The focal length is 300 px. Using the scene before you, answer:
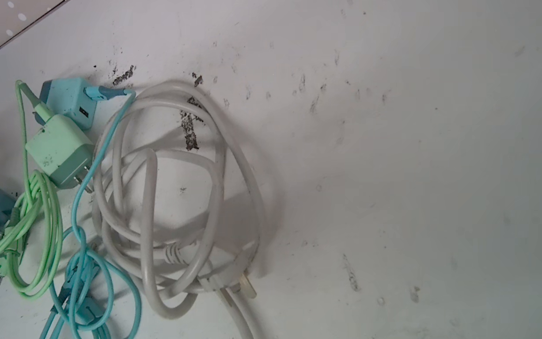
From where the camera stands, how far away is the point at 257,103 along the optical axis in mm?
237

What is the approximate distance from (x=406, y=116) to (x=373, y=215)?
0.065 meters

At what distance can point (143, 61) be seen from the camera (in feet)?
0.899

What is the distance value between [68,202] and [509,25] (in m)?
0.343

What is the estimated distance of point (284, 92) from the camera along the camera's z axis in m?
0.237

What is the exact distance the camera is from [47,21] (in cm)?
32.6

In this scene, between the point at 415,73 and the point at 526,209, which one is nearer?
the point at 526,209

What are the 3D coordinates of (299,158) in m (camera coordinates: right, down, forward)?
(0.017, -0.006, 0.216)

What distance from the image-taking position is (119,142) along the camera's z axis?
0.727 feet

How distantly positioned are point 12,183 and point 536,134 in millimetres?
408

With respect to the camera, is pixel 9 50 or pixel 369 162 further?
pixel 9 50

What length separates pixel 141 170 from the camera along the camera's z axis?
0.771 feet

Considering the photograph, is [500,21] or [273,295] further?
[500,21]

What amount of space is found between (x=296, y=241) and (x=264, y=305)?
4.3 cm

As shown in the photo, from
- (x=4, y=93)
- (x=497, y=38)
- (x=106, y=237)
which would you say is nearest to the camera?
(x=106, y=237)

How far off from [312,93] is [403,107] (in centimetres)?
5.9

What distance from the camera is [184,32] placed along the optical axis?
276mm

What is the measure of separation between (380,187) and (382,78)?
0.073 m

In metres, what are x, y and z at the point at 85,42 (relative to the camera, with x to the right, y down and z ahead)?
(-0.198, -0.127, 0.299)

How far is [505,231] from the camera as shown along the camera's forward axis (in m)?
0.183

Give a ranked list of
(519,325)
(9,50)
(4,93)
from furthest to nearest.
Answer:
(9,50)
(4,93)
(519,325)

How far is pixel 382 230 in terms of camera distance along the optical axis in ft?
0.629

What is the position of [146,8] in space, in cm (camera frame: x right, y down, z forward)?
(-12.7, -15.0, 29.7)
